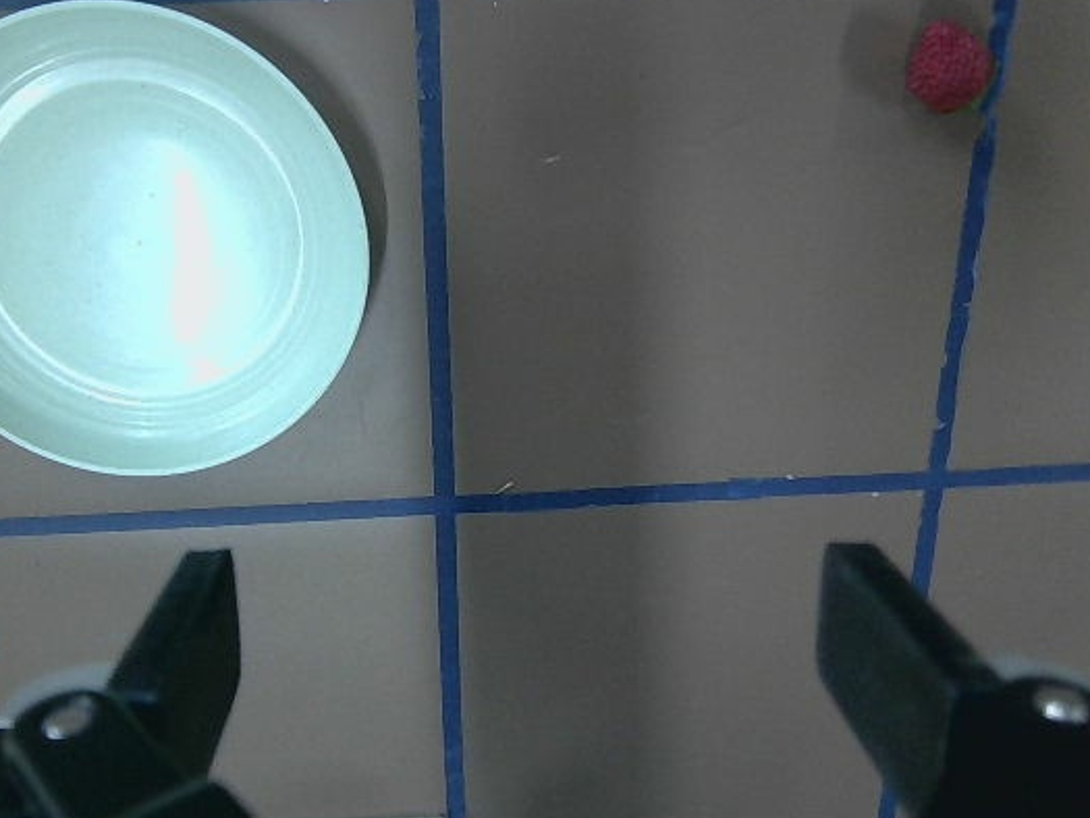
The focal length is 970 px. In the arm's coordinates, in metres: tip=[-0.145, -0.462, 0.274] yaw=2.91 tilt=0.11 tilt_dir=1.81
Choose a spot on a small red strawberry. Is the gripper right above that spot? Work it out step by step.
Small red strawberry: at (949, 73)
Spot straight below the gripper: (462, 227)
Gap right in the picture ≈ 0.193 m
Gap up in the picture ≈ 0.062 m
Picture right, in the arm's axes = (cos(yaw), sin(yaw)) = (cos(2.91), sin(2.91)) = (-0.973, 0.230)
Picture up, in the arm's axes = (-sin(yaw), cos(yaw)) = (-0.230, -0.973)
Move = gap right · picture right + gap up · picture up = 0.193 · (-0.973, 0.230) + 0.062 · (-0.230, -0.973) = (-0.202, -0.016) m
Goal = tip + move = (-0.145, -0.462) + (-0.202, -0.016) = (-0.347, -0.478) m
Length of the move = √((-0.202)² + (-0.016)²) = 0.203 m
Lined up (within 0.02 m)? 0.203 ≥ 0.02, so no
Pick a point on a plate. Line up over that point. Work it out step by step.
Plate: at (119, 221)
Spot straight below the gripper: (462, 227)
Gap right in the picture ≈ -0.147 m
Gap up in the picture ≈ 0.008 m
Picture right, in the arm's axes = (cos(yaw), sin(yaw)) = (cos(2.91), sin(2.91)) = (-0.973, 0.230)
Picture up, in the arm's axes = (-sin(yaw), cos(yaw)) = (-0.230, -0.973)
Move = gap right · picture right + gap up · picture up = -0.147 · (-0.973, 0.230) + 0.008 · (-0.230, -0.973) = (0.141, -0.042) m
Goal = tip + move = (-0.145, -0.462) + (0.141, -0.042) = (-0.004, -0.504) m
Length of the move = √(0.141² + (-0.042)²) = 0.147 m
Lined up to begin with (within 0.02 m)? 0.147 ≥ 0.02, so no
